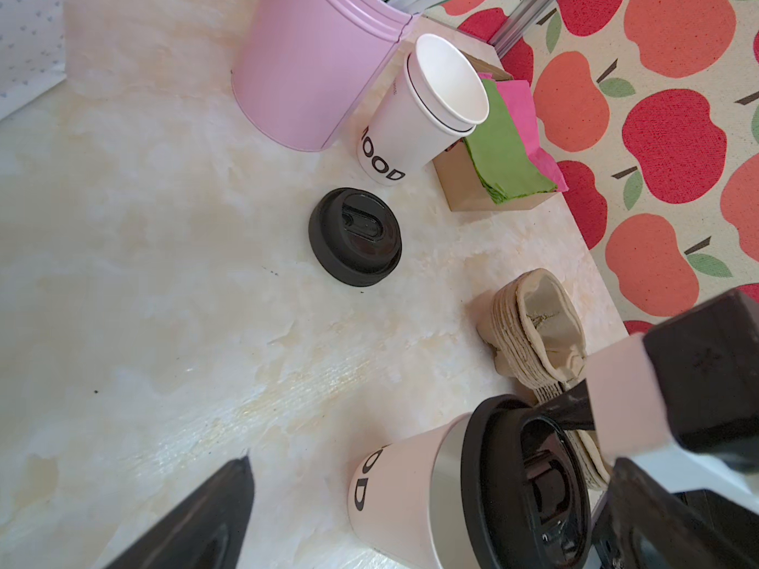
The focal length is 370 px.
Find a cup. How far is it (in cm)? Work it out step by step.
Location: (432, 111)
Opposite edges: (385, 96), (458, 138)
Apparent size = √((458 - 385)² + (138 - 96)²) = 84 px
Real size ≈ 7.8 cm
Distance = focal length · real size / apparent size = 370 · 7.8 / 84 = 34.4 cm
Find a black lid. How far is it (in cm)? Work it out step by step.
Location: (355, 232)
Opposite edges: (324, 267), (386, 205)
Apparent size = √((386 - 324)² + (267 - 205)²) = 88 px
Real size ≈ 8.3 cm
Distance = focal length · real size / apparent size = 370 · 8.3 / 88 = 34.9 cm
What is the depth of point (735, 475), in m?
0.092
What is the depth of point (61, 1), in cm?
20.7
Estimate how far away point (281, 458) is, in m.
0.251
